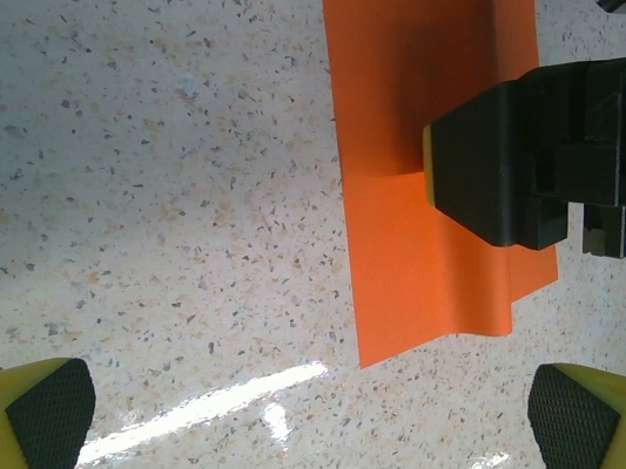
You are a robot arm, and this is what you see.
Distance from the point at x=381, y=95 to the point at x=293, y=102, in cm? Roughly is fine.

5 cm

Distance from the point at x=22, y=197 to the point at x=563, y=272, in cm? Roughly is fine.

31 cm

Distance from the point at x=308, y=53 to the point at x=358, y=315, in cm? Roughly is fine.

12 cm

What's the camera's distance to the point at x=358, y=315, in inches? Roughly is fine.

8 in

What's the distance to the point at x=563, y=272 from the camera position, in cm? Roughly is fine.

30 cm

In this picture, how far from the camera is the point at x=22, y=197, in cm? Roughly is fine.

14 cm

